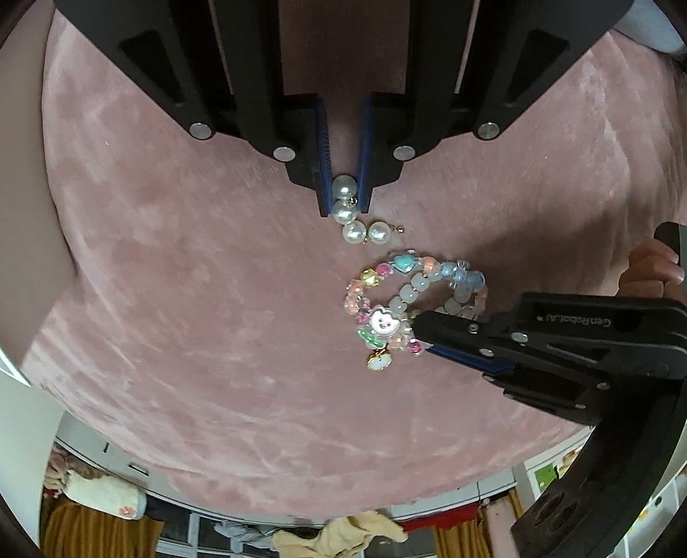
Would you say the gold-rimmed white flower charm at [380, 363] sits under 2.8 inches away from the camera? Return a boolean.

False

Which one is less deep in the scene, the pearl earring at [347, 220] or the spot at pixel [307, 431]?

The pearl earring at [347, 220]

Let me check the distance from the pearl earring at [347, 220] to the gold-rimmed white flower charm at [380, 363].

Approx. 4.1 inches

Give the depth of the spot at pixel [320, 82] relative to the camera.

Approx. 3.5 inches

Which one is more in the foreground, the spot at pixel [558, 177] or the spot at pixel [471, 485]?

The spot at pixel [558, 177]

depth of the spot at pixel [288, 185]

Approx. 4.4 inches

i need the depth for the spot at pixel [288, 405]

Approx. 8.0 inches

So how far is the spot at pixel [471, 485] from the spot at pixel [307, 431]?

Approx. 57.2 inches

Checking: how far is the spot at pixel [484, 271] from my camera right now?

Approx. 5.7 inches

